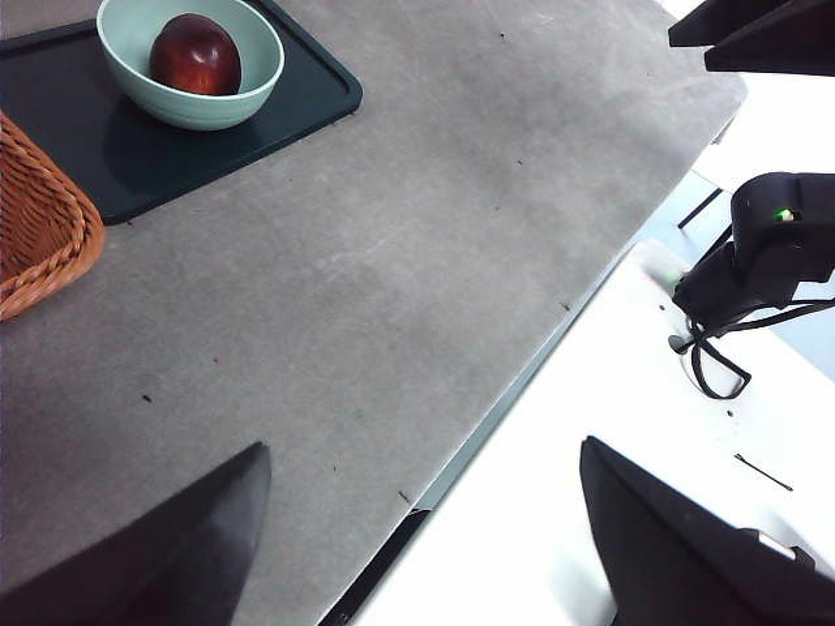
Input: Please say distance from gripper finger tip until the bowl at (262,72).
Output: Roughly 0.406 m.
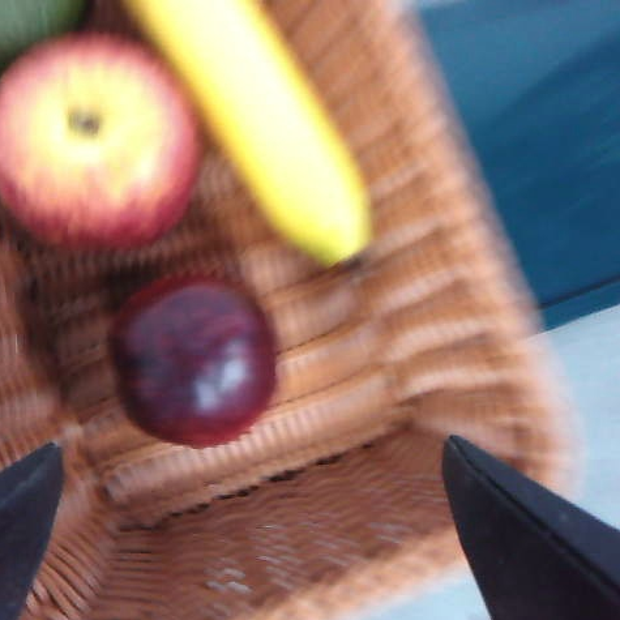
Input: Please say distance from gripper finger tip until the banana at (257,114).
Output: Roughly 0.133 m.
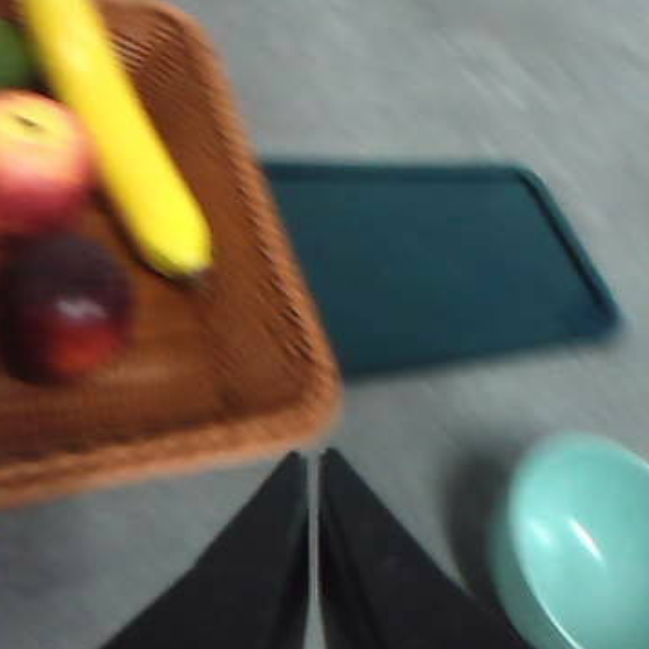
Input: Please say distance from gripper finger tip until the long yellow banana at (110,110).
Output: Roughly 0.344 m.
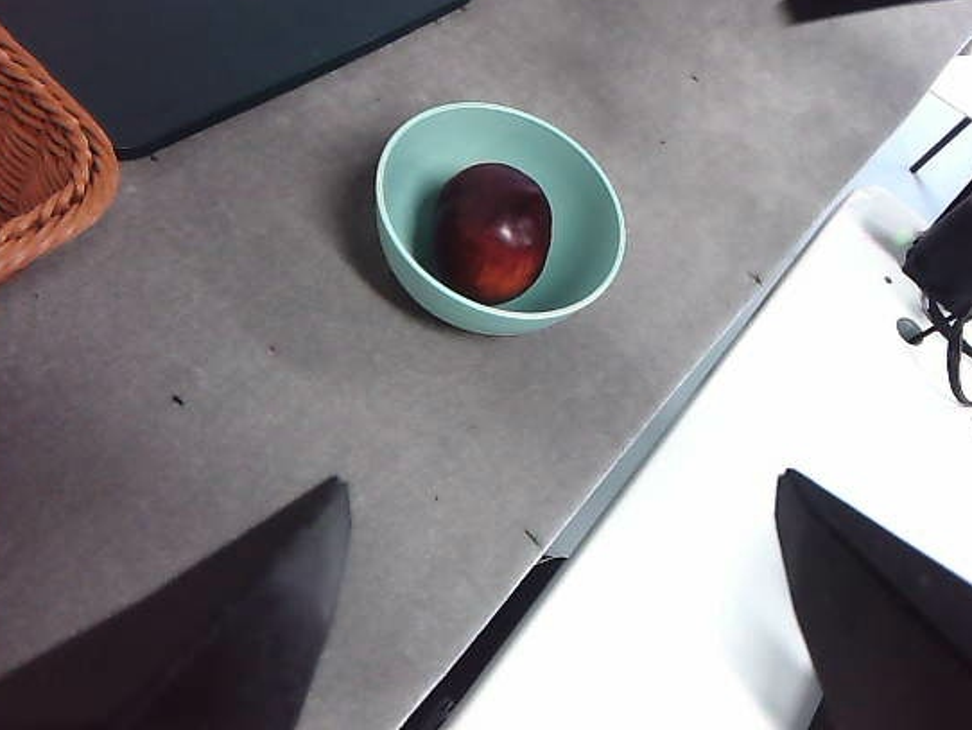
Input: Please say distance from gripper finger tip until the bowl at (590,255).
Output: Roughly 0.291 m.
